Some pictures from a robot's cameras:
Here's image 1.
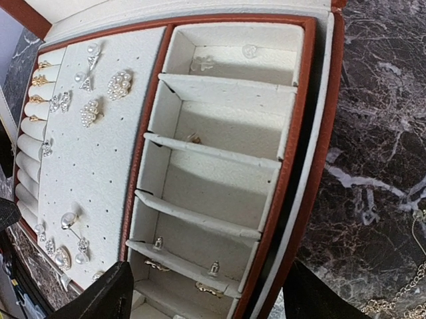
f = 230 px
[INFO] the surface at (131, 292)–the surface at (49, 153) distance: 10.1 cm
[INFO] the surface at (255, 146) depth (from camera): 8.2 cm
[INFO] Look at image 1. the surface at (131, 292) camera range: 9.1 cm
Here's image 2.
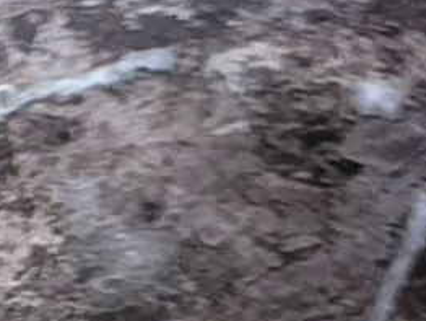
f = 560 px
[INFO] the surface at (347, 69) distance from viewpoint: 10.1 cm
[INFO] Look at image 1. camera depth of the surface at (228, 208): 8.3 cm
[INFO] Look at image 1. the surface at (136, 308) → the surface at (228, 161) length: 8.7 cm
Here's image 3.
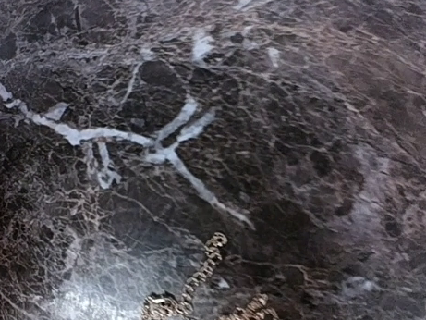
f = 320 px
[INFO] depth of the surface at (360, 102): 11.9 cm
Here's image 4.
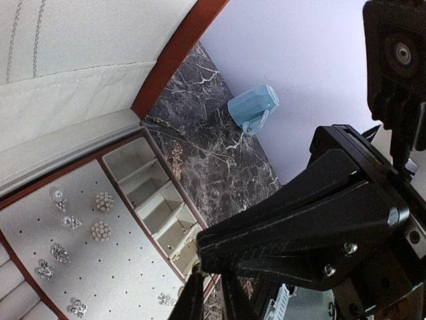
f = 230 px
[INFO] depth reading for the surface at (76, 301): 10.2 cm
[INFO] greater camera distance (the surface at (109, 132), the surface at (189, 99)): the surface at (189, 99)
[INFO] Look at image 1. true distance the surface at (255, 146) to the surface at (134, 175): 5.0 cm
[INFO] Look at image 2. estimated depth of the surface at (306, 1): 10.5 cm
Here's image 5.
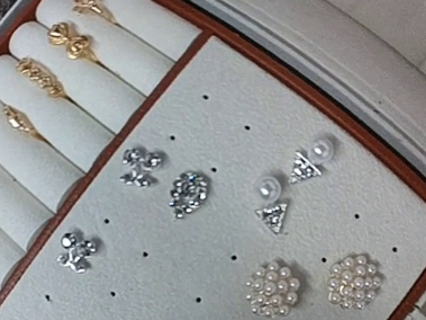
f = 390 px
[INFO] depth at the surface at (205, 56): 10.8 cm
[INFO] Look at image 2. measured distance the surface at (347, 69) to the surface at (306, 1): 1.6 cm
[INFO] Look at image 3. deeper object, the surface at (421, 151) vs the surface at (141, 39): the surface at (141, 39)
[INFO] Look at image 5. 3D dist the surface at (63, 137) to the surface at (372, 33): 9.8 cm
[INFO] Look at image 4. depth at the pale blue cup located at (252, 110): 51.6 cm
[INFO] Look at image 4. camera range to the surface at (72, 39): 9.3 cm
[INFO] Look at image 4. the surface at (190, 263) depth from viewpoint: 19.4 cm
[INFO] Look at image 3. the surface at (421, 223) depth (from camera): 11.1 cm
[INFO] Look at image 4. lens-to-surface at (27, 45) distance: 7.2 cm
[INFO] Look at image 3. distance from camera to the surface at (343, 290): 11.4 cm
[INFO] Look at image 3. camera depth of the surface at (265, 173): 12.3 cm
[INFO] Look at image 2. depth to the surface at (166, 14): 10.9 cm
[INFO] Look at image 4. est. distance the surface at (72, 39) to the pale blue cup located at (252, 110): 46.2 cm
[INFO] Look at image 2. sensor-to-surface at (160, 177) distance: 10.4 cm
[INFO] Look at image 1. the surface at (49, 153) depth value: 12.5 cm
